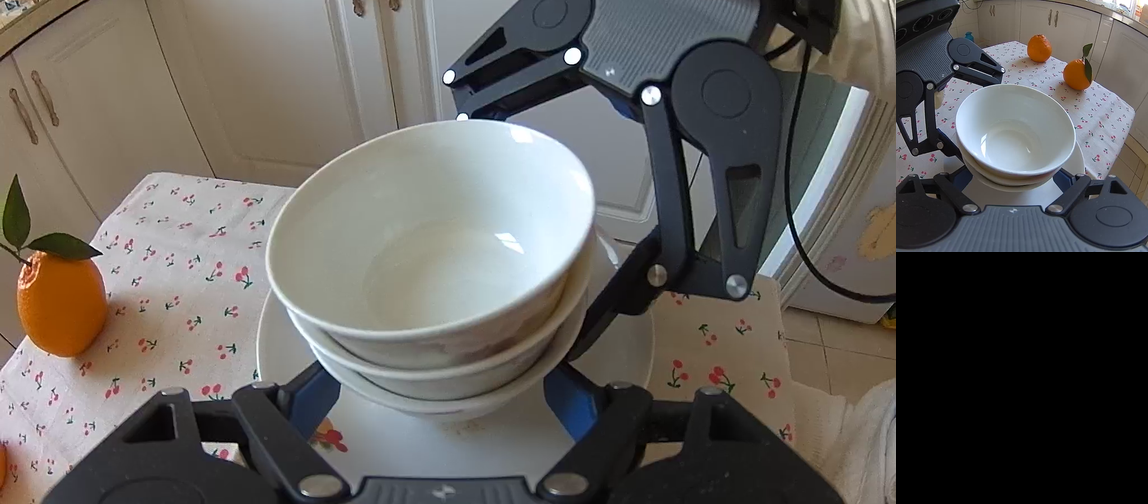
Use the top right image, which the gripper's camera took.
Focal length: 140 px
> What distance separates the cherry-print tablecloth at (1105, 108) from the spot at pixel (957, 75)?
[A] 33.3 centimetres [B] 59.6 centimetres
A
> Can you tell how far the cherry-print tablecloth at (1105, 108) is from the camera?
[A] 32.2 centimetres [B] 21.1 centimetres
A
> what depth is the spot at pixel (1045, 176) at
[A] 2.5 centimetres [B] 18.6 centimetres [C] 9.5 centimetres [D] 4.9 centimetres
C
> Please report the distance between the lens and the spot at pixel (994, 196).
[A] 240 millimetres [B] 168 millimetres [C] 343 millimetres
B
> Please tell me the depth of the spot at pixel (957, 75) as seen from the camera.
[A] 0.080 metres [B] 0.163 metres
B
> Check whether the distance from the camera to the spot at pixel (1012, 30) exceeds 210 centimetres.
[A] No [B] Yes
A
